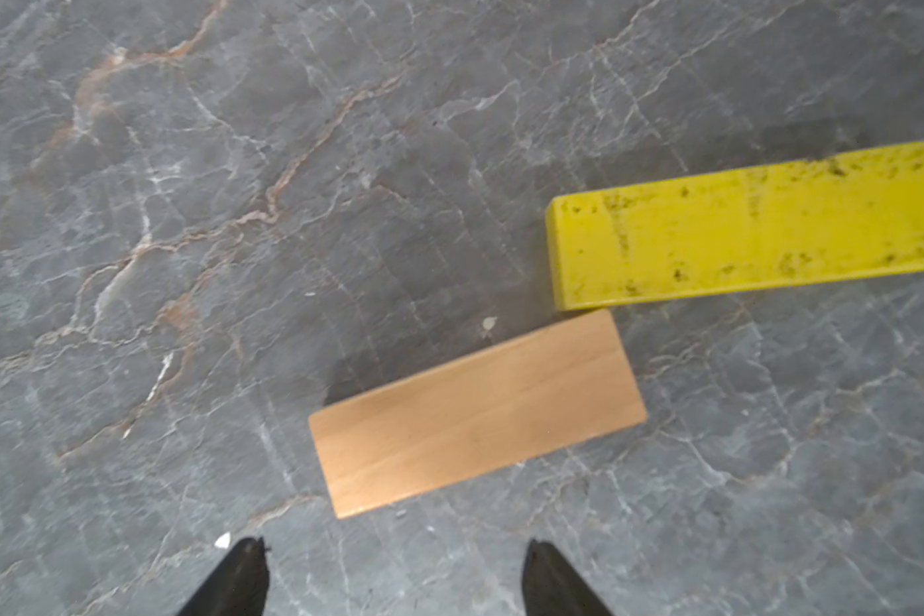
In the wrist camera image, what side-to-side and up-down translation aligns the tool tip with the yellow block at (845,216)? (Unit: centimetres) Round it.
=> 11 centimeters to the right; 6 centimeters up.
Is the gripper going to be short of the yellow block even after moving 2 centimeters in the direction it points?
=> Yes.
